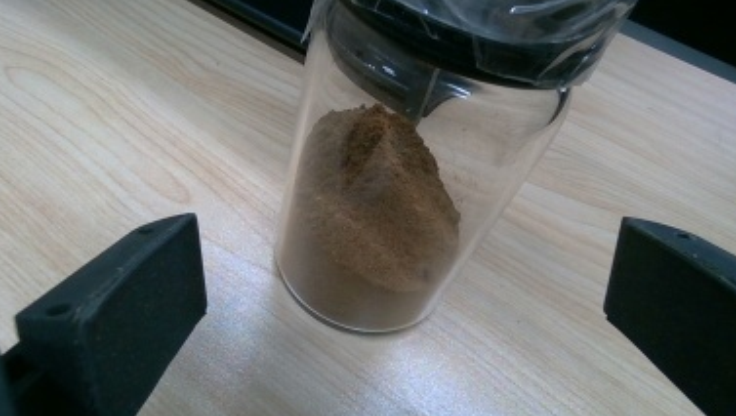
foreground pick, point (133, 200) vs the brown-powder jar at (397, 174) ... brown-powder jar at (397, 174)
point (233, 252) depth from viewpoint (inches) ... 3.1
more distant of point (494, 41) / point (213, 194) ... point (213, 194)
distance point (233, 252) to the brown-powder jar at (397, 174) (inches) ... 1.6
sensor-to-point (381, 291) distance (inches) ... 2.6
